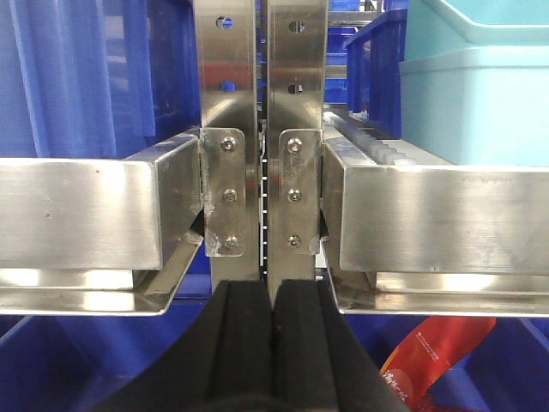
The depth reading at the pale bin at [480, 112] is 33 centimetres.
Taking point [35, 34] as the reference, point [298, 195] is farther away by 11 centimetres.
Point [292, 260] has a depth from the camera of 41 centimetres.
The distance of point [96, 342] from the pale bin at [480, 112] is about 84 centimetres.
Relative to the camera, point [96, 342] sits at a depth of 88 centimetres.
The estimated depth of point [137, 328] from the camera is 86 centimetres.
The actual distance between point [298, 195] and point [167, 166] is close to 14 centimetres.
